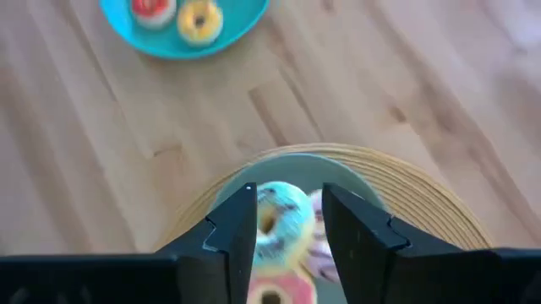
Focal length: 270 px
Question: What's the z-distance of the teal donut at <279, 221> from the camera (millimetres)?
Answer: 225 millimetres.

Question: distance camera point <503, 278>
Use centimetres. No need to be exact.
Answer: 4 centimetres.

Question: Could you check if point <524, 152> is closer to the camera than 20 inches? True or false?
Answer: True.

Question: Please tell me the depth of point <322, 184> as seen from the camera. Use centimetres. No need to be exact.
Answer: 27 centimetres.

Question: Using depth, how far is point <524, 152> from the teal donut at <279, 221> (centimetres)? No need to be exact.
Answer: 26 centimetres.

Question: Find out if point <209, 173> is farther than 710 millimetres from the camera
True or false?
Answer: False.

